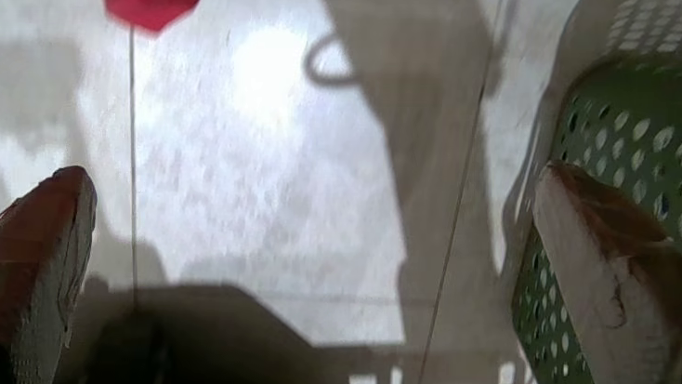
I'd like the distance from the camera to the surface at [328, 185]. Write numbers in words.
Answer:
Sixty-two centimetres
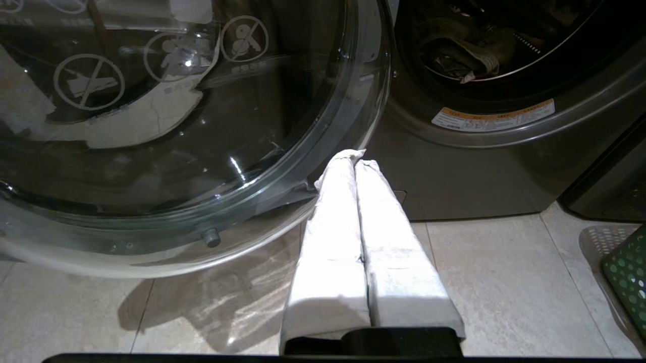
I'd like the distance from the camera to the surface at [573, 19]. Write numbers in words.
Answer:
Sixty-eight centimetres
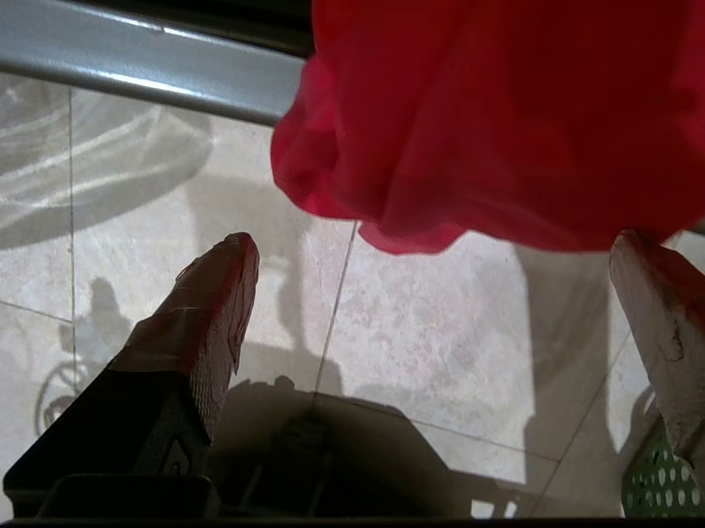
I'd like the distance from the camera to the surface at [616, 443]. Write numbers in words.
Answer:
Fifty-seven centimetres
